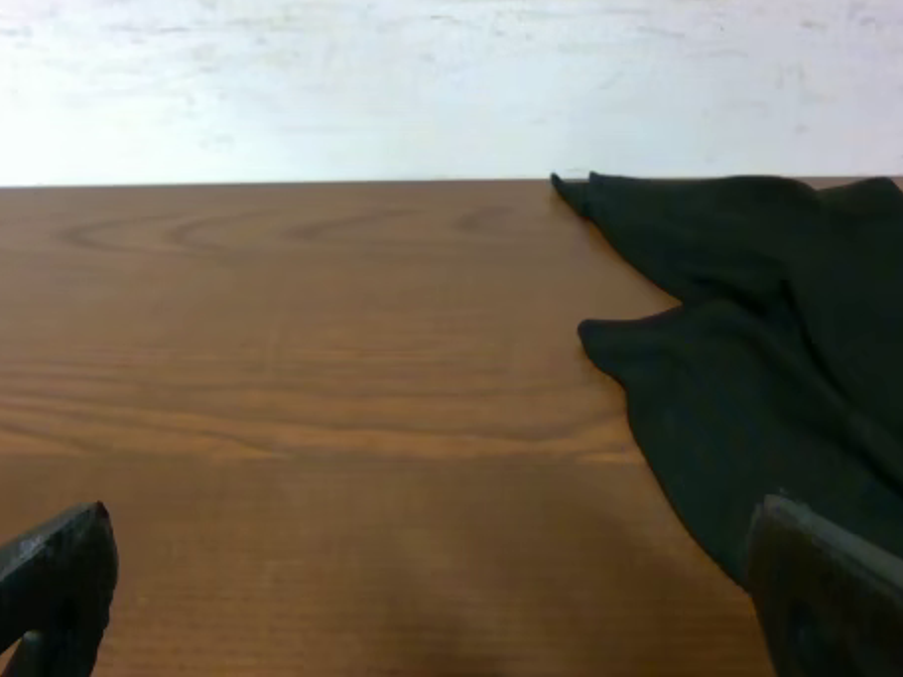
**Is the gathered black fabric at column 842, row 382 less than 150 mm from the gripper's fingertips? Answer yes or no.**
no

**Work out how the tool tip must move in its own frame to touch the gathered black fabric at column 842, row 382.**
right by 221 mm, then down by 102 mm, then forward by 225 mm

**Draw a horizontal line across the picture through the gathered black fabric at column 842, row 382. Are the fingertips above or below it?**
below

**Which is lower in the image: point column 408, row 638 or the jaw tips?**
point column 408, row 638

